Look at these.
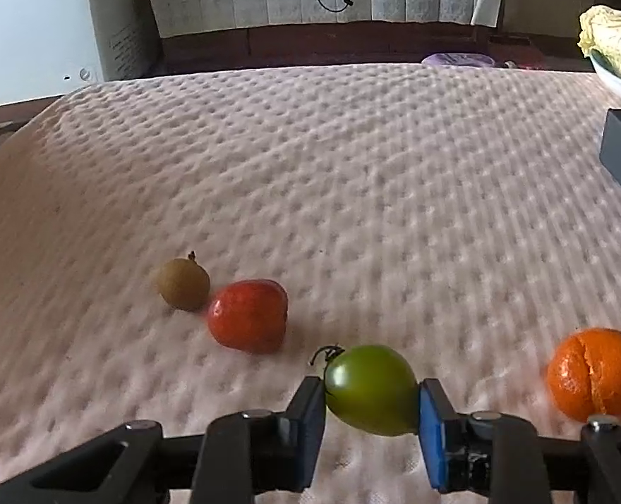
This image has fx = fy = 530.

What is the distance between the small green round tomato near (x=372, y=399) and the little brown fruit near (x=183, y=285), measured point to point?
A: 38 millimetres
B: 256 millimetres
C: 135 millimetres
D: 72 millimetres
C
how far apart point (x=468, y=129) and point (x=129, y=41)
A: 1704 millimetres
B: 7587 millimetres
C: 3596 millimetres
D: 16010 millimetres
A
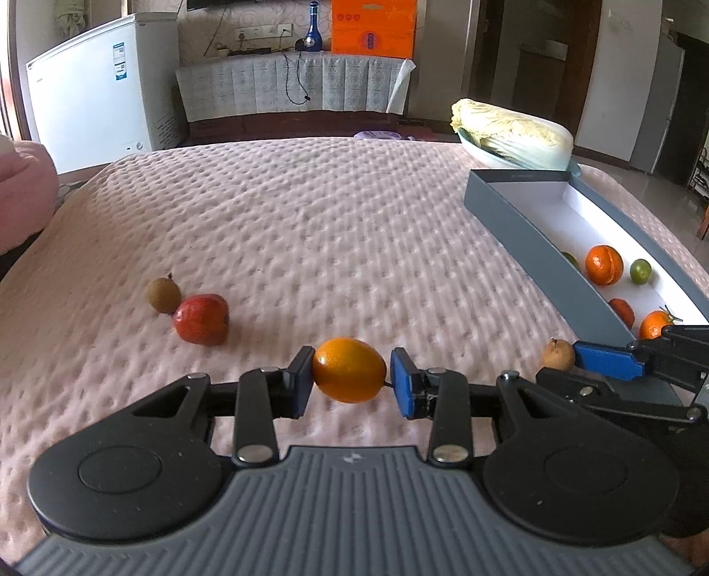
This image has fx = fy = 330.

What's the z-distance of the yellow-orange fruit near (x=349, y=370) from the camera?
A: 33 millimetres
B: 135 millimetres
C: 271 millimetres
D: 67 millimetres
B
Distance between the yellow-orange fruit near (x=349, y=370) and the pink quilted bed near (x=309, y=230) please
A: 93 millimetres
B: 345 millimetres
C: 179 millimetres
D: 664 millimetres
C
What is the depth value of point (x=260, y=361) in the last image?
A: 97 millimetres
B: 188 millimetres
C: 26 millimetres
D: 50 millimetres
B
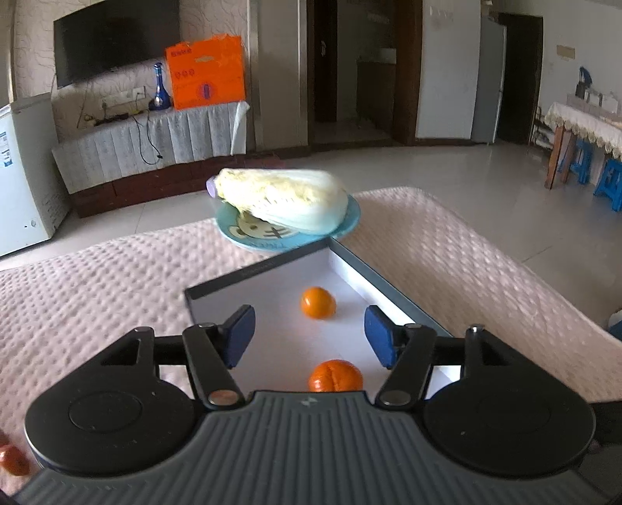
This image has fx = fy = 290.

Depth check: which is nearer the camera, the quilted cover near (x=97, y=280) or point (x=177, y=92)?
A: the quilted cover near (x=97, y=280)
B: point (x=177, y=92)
A
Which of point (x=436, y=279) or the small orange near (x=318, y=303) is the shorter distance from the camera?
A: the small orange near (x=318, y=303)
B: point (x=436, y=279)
A
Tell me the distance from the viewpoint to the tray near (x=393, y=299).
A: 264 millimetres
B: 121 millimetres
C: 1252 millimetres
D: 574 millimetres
A
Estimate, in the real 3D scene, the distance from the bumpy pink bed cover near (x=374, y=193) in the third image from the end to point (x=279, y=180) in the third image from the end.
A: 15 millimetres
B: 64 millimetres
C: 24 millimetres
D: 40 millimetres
B
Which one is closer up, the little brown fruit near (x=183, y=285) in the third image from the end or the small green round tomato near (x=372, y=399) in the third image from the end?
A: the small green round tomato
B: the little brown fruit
A
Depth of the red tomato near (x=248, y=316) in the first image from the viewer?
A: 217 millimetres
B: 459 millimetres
A
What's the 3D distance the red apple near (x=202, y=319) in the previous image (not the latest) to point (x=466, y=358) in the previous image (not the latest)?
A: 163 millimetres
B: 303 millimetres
A
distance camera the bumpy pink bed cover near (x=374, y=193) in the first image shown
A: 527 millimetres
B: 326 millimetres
B
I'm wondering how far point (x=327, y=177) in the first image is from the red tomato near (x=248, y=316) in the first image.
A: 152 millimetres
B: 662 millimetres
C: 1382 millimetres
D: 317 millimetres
A
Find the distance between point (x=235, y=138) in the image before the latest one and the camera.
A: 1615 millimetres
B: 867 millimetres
A
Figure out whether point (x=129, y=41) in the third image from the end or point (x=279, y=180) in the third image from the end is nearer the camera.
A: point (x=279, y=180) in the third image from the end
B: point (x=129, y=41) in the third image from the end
A
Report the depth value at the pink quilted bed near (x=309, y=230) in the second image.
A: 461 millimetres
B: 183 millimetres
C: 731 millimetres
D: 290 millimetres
D
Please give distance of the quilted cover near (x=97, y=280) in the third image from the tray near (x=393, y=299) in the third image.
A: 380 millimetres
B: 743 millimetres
A
